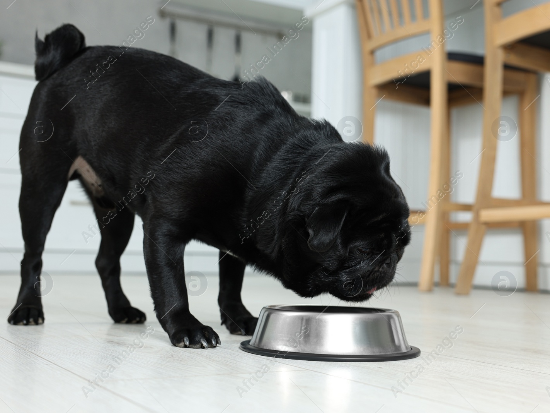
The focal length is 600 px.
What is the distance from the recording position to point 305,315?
1.04 meters

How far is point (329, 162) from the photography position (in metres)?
1.12

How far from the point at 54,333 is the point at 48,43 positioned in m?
0.78

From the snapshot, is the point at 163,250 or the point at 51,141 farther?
the point at 51,141

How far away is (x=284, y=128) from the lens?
4.10 ft

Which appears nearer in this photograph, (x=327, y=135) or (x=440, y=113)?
(x=327, y=135)

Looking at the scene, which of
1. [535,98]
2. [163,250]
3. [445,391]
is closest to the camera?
[445,391]

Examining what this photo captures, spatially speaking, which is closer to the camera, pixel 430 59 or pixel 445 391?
pixel 445 391

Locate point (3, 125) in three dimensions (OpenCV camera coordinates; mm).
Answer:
(-1622, -483, 3583)

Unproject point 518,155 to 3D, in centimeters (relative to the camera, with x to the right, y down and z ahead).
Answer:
(127, -27, 315)

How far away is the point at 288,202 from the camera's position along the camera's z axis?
1.12 metres

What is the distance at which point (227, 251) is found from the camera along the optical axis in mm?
1300

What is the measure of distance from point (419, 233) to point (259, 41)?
2.50 metres

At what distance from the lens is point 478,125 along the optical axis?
11.0ft

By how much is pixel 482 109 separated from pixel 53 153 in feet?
8.25

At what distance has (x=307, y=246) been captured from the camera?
1126mm

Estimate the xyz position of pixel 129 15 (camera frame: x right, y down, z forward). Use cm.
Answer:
(-116, -152, 478)

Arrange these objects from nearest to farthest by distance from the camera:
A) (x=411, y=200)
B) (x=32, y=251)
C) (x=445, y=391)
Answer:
(x=445, y=391) → (x=32, y=251) → (x=411, y=200)

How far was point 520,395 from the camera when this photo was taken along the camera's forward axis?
800mm

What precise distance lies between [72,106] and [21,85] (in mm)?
2382

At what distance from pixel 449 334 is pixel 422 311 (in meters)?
0.52

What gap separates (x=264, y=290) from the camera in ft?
9.52

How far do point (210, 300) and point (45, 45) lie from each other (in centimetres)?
114
